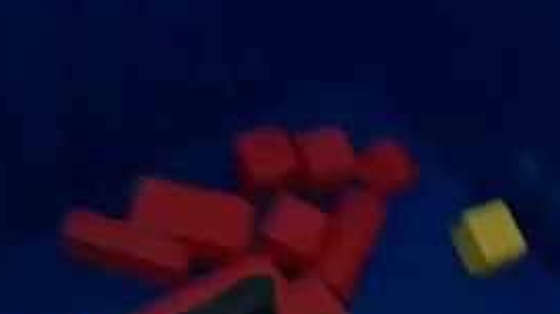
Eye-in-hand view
Which one is farther, camera-wise: point (552, 1) or point (484, 158)? point (484, 158)
Which one is more in the foreground, point (389, 91) or point (496, 87)? point (496, 87)
In this picture, how far from the camera is point (89, 164)? Report lengths in millimetres. Roughly is fine. Number only. 357
